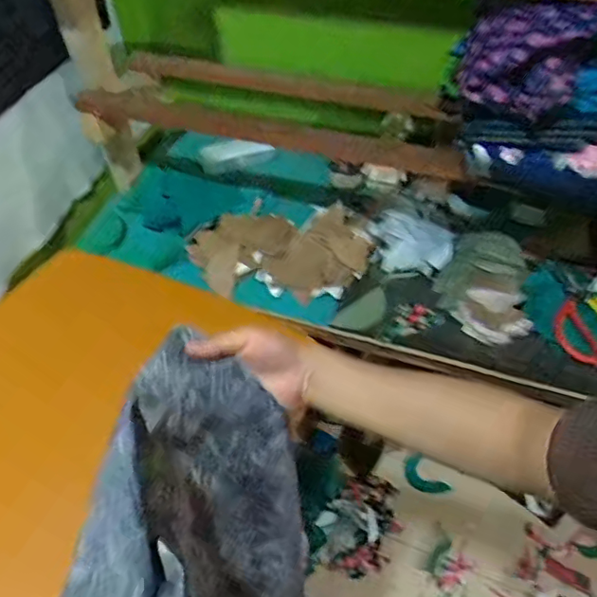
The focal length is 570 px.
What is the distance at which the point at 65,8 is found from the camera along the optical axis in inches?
34.33

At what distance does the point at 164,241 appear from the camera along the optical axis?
101.5 centimetres

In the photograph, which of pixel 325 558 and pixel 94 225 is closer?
pixel 94 225

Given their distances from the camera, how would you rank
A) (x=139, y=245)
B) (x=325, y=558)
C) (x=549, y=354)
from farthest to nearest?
(x=325, y=558) > (x=139, y=245) > (x=549, y=354)

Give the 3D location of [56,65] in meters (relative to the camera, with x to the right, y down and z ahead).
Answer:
(-0.389, -0.373, 0.905)

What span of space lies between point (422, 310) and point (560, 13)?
43.4cm

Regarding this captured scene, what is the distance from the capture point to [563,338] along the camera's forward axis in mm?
843

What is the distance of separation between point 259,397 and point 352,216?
2.022 ft

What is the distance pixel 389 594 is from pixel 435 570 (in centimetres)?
11.1

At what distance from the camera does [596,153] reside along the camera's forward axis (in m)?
0.666

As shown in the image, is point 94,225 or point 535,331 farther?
point 94,225

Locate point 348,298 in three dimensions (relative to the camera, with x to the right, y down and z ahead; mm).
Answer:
(81, 1, 934)

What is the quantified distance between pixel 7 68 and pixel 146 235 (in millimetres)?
338

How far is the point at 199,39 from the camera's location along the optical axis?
47.14 inches

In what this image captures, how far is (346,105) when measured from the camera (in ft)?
3.225

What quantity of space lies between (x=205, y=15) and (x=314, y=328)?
0.684 meters

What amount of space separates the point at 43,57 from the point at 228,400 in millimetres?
706

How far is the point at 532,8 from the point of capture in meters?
0.611

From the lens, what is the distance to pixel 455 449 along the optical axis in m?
0.452

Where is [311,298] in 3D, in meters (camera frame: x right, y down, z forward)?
(0.021, 0.001, 0.942)

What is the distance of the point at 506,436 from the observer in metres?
0.435

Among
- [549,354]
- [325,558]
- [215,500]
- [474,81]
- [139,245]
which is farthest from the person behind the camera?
[325,558]

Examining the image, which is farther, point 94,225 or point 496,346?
point 94,225
